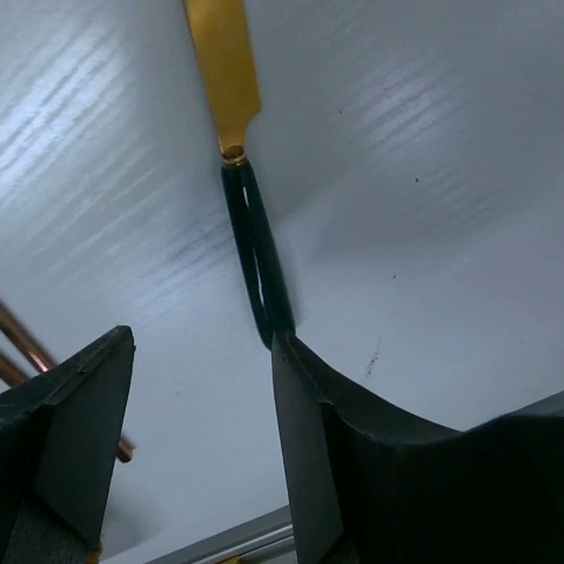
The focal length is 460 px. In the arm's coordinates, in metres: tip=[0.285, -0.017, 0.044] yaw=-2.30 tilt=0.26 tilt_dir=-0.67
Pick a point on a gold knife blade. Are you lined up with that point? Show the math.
Gold knife blade: at (216, 22)
Going straight down, the gripper lands at: (204, 278)
Error right in the picture ≈ 0.006 m
Error up in the picture ≈ 0.087 m
Picture right, in the arm's axes = (cos(yaw), sin(yaw)) = (cos(-2.30), sin(-2.30)) = (-0.666, -0.746)
Picture up, in the arm's axes = (-sin(yaw), cos(yaw)) = (0.746, -0.666)
Move = error right · picture right + error up · picture up = 0.006 · (-0.666, -0.746) + 0.087 · (0.746, -0.666) = (0.061, -0.062) m
New position = tip + move = (0.285, -0.017) + (0.061, -0.062) = (0.346, -0.079) m
Distance to move = √(0.061² + (-0.062)²) = 0.087 m
Lined up (within 0.02 m)? 0.087 ≥ 0.02, so no
